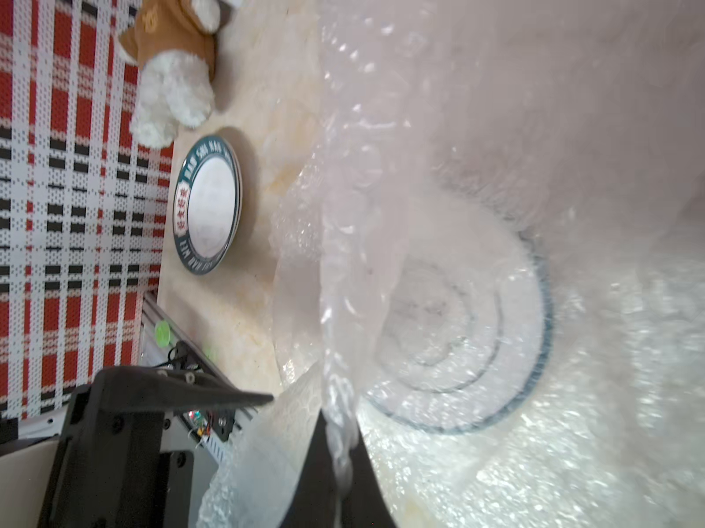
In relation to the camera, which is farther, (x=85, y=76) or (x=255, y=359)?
(x=85, y=76)

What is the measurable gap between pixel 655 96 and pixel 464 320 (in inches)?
6.39

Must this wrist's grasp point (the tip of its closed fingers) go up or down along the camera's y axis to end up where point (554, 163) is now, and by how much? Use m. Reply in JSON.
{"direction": "up", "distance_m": 0.111}

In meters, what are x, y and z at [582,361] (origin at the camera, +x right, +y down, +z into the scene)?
(0.141, 0.057, 0.199)

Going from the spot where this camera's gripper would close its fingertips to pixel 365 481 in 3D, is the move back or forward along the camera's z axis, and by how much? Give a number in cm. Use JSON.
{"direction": "back", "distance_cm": 2.7}

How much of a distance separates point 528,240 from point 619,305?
0.058 meters

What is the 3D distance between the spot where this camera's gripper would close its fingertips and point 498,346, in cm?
17.0

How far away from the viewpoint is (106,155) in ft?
1.796

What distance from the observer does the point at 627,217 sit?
0.188 meters

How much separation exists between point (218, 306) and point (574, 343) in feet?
1.436

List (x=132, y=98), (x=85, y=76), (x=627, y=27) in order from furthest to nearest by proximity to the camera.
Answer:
(x=132, y=98) > (x=85, y=76) > (x=627, y=27)

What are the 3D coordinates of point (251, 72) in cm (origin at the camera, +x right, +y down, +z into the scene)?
(-14.6, -25.7, 41.0)

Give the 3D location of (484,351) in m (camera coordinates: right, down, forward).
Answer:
(0.095, 0.060, 0.229)

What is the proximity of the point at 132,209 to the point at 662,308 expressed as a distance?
2.602ft

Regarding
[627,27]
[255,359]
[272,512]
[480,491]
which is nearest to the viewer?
[272,512]

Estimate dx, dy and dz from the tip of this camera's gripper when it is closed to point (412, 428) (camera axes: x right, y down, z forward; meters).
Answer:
(0.058, 0.082, 0.166)

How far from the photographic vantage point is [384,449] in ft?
0.908

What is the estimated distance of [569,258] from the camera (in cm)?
20.2

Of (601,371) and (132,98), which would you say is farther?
(132,98)

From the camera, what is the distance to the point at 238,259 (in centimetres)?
42.4

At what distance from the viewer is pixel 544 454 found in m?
0.210

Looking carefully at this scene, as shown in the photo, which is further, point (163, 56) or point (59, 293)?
point (59, 293)

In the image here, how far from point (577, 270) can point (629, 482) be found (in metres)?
0.116

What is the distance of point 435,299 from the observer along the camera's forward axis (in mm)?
248

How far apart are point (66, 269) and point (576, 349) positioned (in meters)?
0.788

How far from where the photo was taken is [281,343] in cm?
35.4

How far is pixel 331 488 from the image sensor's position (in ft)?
0.219
